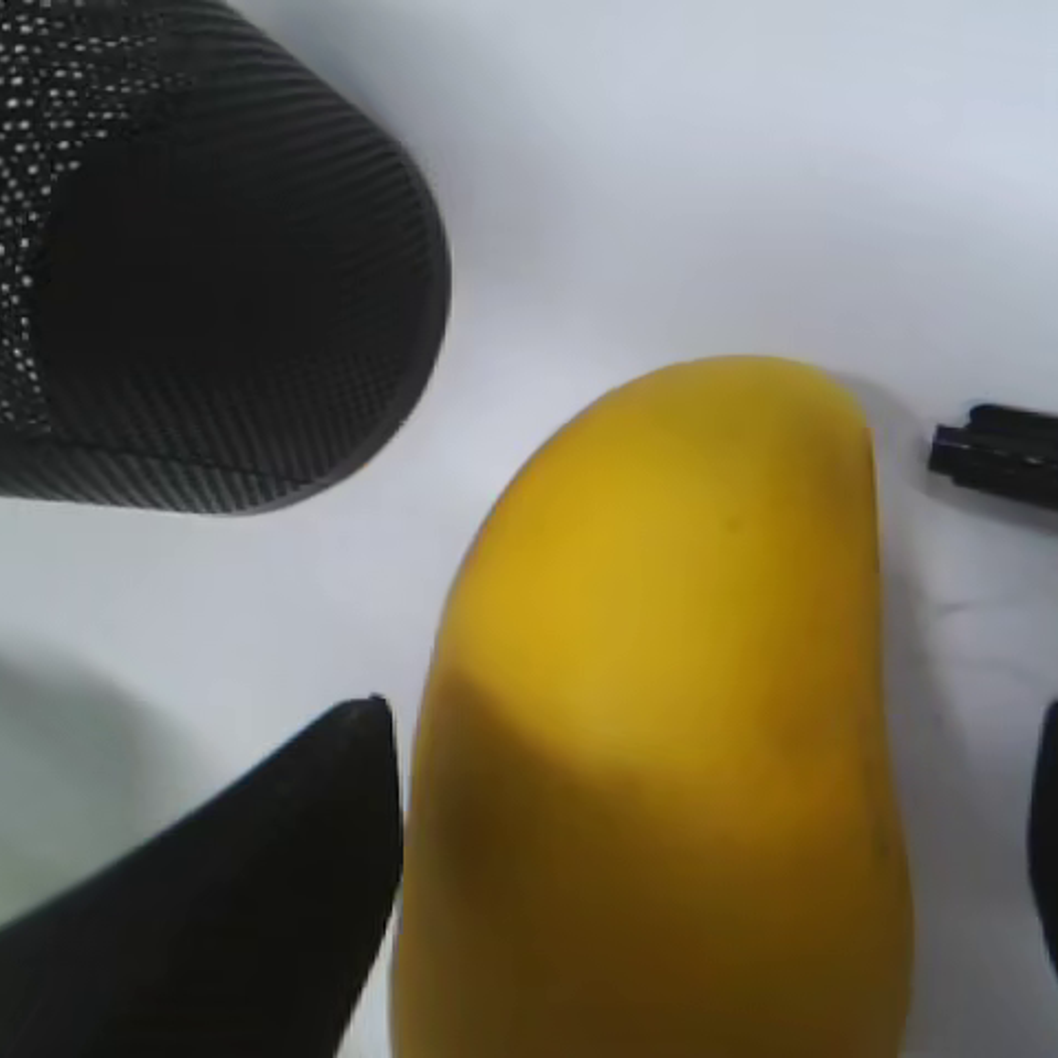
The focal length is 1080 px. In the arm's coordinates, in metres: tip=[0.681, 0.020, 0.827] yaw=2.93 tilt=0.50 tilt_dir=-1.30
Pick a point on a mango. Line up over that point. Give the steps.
Mango: at (664, 730)
Where the gripper would land: (710, 810)
Error right in the picture ≈ 0.001 m
Error up in the picture ≈ 0.011 m
Picture right, in the arm's axes = (cos(yaw), sin(yaw)) = (cos(2.93), sin(2.93)) = (-0.978, 0.210)
Picture up, in the arm's axes = (-sin(yaw), cos(yaw)) = (-0.210, -0.978)
Move = error right · picture right + error up · picture up = 0.001 · (-0.978, 0.210) + 0.011 · (-0.210, -0.978) = (-0.003, -0.011) m
New position = tip + move = (0.681, 0.020) + (-0.003, -0.011) = (0.678, 0.009) m
Distance to move = √((-0.003)² + (-0.011)²) = 0.011 m
Already lined up (within 0.02 m)? 0.011 < 0.02, so yes
